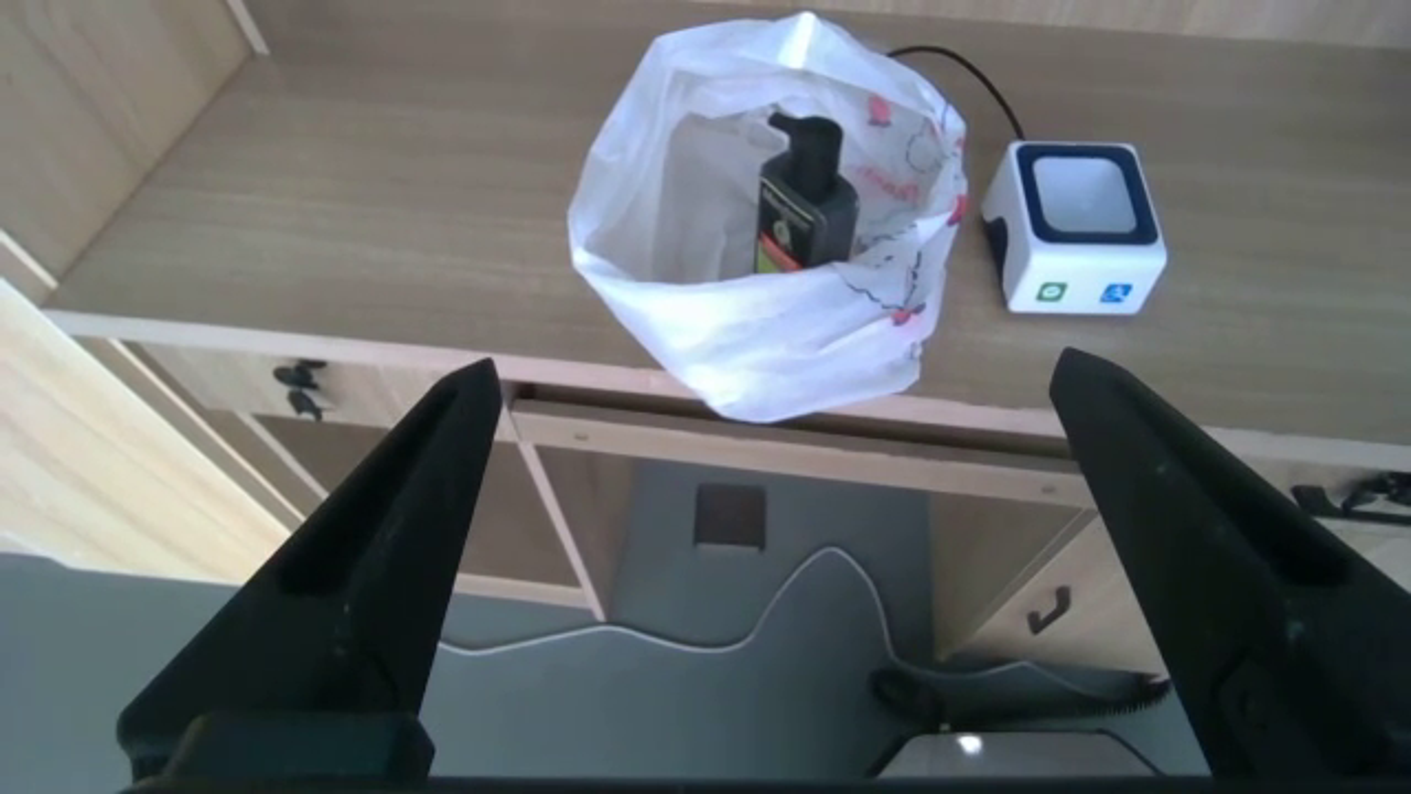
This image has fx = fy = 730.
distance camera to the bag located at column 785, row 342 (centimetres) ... 42.1
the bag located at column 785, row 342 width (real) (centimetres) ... 26.1
